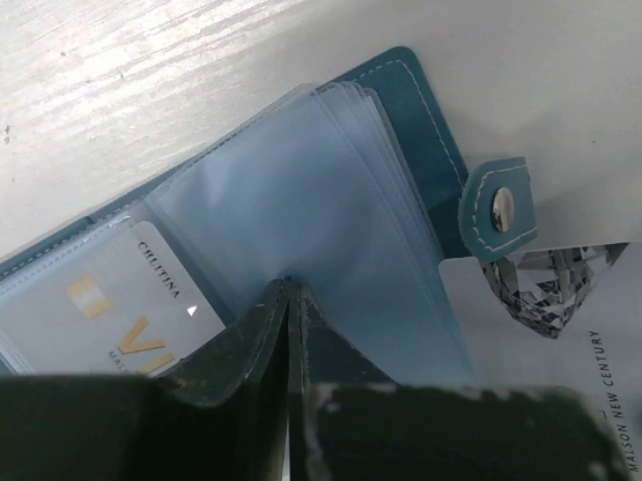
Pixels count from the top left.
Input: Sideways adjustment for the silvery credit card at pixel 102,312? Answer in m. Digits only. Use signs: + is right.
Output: -0.053
